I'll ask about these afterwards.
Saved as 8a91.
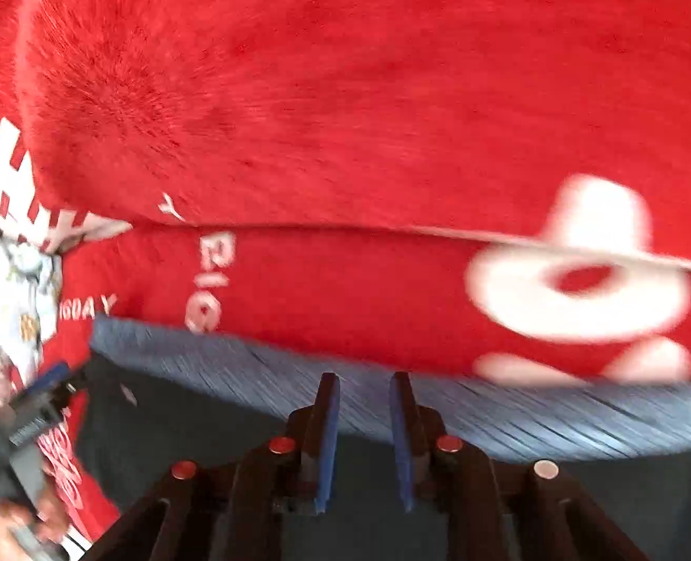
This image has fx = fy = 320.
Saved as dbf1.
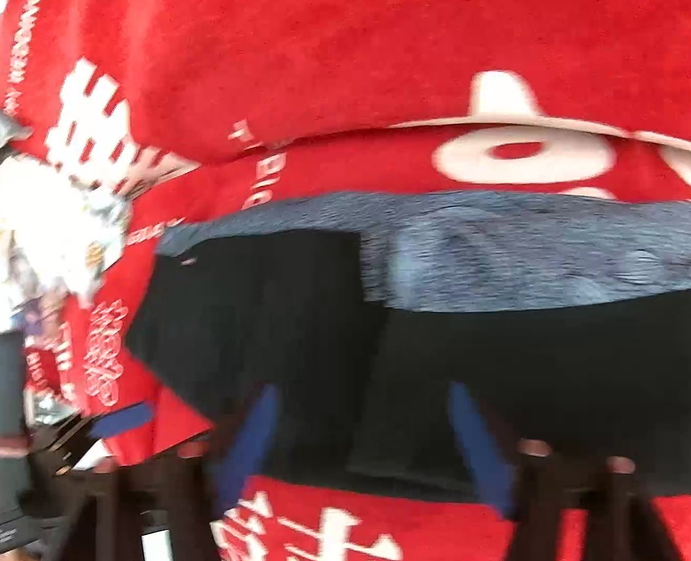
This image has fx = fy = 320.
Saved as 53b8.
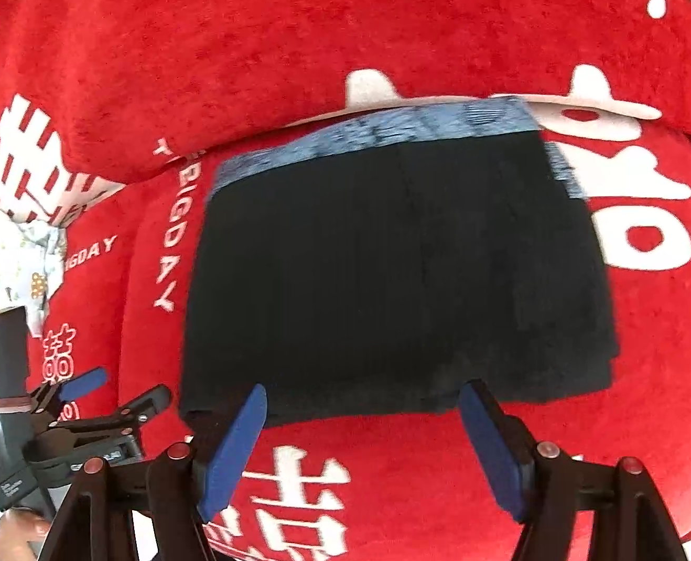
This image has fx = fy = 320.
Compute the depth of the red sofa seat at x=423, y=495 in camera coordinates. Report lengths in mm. 191mm.
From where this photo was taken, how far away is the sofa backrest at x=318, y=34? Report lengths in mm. 208mm.
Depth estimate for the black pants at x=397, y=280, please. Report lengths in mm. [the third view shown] 172mm.
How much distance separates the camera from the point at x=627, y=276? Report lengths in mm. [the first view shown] 140mm.
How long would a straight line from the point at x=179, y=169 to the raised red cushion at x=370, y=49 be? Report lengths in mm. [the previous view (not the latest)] 402mm.
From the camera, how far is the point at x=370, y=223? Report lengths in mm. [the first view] 157mm.
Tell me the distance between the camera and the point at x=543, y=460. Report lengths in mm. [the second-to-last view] 78mm.
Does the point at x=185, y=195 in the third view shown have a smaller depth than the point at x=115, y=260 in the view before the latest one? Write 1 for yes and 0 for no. 1
